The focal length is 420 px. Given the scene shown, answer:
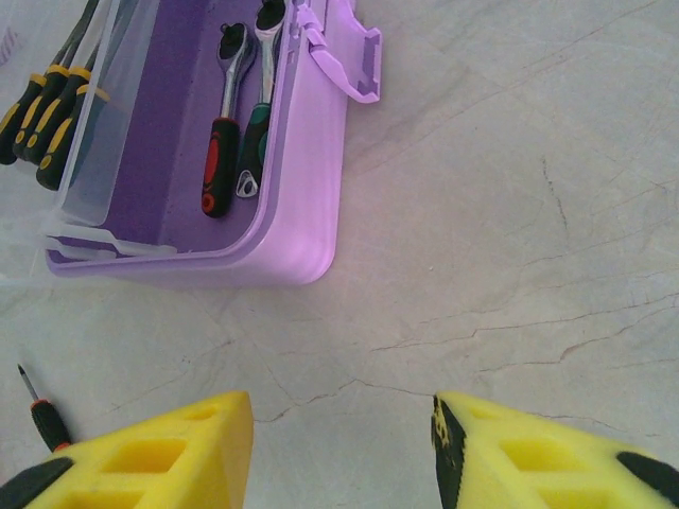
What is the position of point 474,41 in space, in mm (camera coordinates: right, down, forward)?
(76, -116, 224)

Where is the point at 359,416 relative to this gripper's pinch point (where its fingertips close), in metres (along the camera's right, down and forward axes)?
(0.010, 0.040, 0.103)

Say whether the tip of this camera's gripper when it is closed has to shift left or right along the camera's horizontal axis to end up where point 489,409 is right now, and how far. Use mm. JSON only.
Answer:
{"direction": "right", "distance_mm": 28}

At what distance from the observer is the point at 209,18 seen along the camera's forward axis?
1.111ft

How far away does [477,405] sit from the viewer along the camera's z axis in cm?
8.1

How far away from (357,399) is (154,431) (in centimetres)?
13.9

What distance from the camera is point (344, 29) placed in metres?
0.223

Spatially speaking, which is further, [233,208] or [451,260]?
[233,208]

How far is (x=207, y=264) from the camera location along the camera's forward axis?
0.553 feet

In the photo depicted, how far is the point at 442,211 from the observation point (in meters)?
0.205

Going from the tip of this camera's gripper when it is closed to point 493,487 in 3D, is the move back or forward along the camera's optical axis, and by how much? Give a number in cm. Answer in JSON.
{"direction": "back", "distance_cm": 3.4}

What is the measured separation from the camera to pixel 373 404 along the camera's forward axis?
0.194 m

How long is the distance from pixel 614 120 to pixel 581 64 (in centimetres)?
3.4

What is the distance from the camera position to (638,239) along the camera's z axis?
0.540ft

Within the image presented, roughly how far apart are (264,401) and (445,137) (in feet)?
0.551

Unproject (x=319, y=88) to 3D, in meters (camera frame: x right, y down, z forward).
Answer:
(-0.007, -0.085, 0.210)

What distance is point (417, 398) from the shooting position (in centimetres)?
18.6

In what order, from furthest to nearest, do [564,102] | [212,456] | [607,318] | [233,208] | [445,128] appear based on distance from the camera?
[233,208], [445,128], [564,102], [607,318], [212,456]

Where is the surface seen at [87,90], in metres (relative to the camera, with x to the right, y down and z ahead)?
(-0.126, -0.084, 0.210)

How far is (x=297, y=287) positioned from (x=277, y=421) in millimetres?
70

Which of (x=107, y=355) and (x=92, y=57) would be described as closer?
(x=92, y=57)

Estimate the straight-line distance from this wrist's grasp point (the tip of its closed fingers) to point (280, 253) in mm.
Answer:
100

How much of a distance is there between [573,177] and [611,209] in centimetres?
2.1

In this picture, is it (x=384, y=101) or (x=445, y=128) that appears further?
(x=384, y=101)

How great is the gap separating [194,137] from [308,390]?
0.667 feet

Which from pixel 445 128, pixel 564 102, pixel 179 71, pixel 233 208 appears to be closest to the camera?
pixel 564 102

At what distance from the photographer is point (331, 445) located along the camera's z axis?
19.7cm
